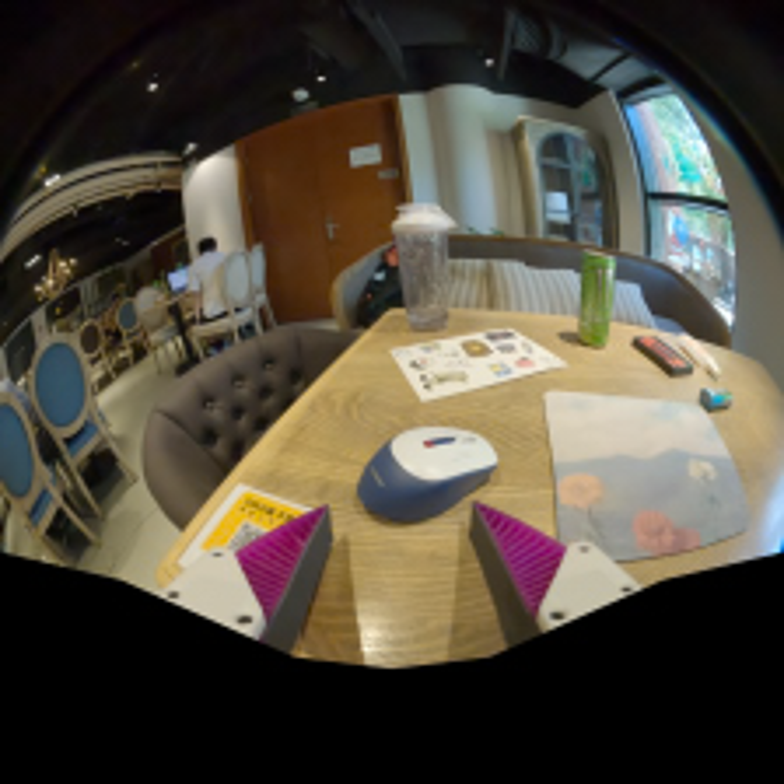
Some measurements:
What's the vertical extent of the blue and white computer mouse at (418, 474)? Around 0.036 m.
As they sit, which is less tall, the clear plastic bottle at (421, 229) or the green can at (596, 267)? The green can.
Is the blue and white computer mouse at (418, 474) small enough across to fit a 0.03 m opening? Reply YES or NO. NO.
